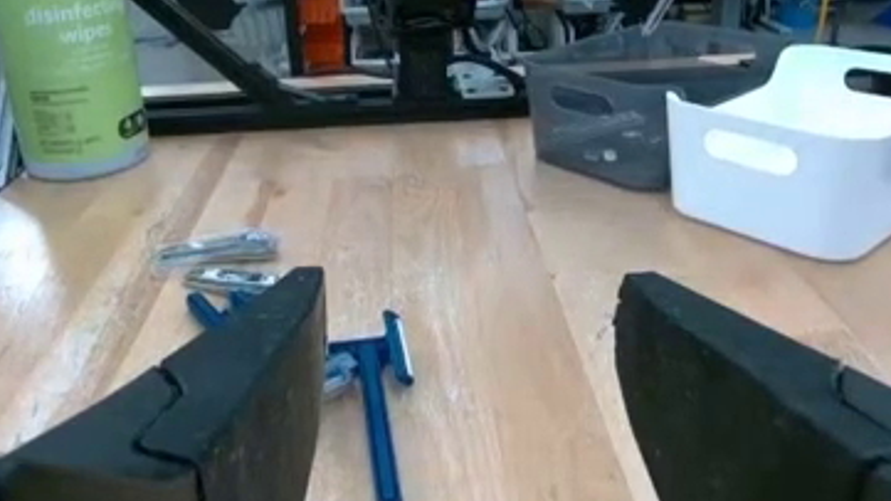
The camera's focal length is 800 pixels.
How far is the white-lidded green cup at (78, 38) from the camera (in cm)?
60.9
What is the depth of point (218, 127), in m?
0.760
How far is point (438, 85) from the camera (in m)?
0.767
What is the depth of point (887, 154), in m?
0.444
